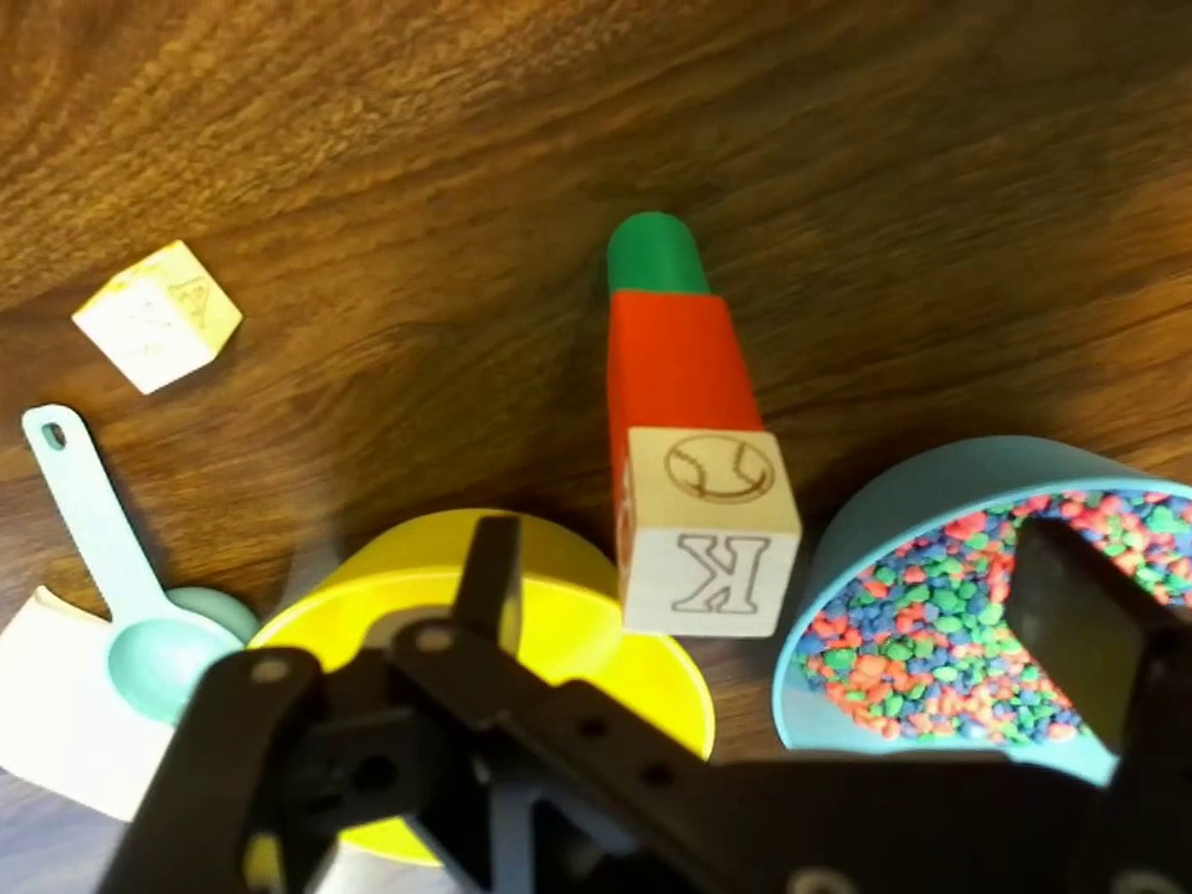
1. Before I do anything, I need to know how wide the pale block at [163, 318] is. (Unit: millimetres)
39
